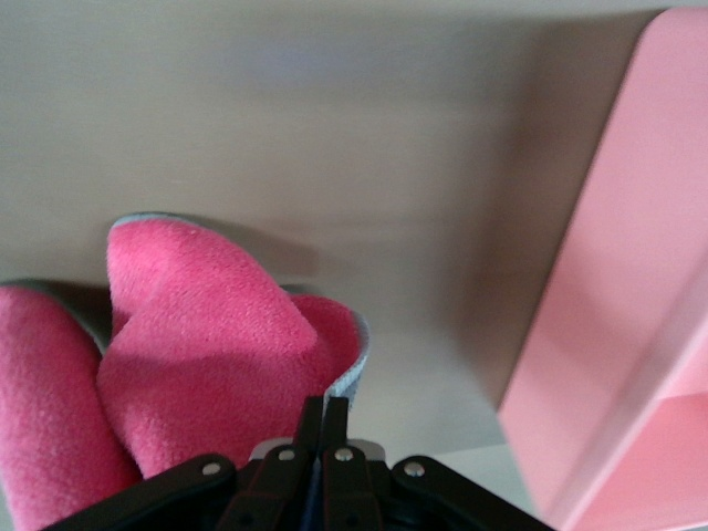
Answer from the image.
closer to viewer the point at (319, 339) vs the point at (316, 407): the point at (316, 407)
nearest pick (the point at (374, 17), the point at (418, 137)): the point at (374, 17)
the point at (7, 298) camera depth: 7.9 in
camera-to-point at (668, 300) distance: 7.3 in
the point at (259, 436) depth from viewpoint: 6.8 in
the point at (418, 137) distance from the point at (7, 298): 8.3 in
